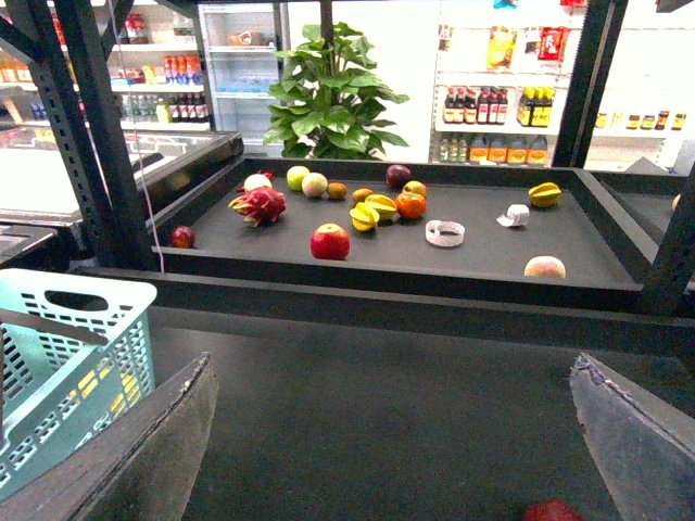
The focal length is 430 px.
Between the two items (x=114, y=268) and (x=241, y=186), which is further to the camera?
(x=241, y=186)

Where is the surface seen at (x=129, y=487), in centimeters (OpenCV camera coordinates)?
(-3.4, 3.5, 6.8)

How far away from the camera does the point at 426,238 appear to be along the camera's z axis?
3.669 feet

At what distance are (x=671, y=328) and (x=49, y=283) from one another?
989mm

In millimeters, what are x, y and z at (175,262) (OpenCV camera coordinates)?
(-391, -8, 978)

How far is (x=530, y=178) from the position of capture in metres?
1.385

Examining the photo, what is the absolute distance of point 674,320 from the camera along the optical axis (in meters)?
0.719

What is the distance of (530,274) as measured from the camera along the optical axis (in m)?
0.919

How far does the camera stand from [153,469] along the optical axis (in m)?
0.074

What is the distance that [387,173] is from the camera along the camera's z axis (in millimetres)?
1430

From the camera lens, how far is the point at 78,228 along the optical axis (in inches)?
37.25

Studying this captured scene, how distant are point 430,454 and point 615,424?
1.856 ft

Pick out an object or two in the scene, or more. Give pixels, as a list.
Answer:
- basket (76,359)
- red fruit (554,510)

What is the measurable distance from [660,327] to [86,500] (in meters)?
0.859

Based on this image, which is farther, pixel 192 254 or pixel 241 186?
pixel 241 186

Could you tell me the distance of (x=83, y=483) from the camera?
63 mm

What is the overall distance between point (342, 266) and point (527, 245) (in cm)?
48.4

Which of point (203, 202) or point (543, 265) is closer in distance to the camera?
point (543, 265)
